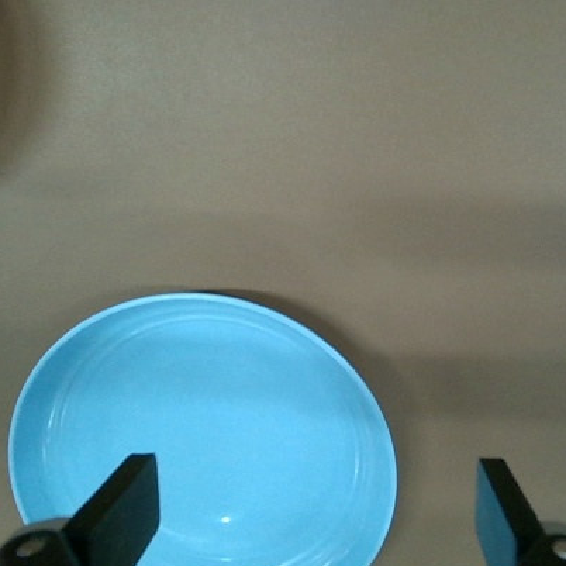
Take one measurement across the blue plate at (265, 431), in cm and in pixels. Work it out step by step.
Physical span ~ 19.7 cm
Edges: (10, 450), (393, 450)
Apparent span = 393 - 10 = 383 px
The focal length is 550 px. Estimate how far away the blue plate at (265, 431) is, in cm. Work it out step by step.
Depth = focal length * physical span / apparent span = 550 * 19.7 / 383 = 28.3 cm
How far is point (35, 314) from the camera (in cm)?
28.3
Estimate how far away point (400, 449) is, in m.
0.297
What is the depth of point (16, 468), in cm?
28.0
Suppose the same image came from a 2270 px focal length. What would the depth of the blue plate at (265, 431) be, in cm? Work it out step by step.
Depth = focal length * physical span / apparent span = 2270 * 19.7 / 383 = 116.8 cm
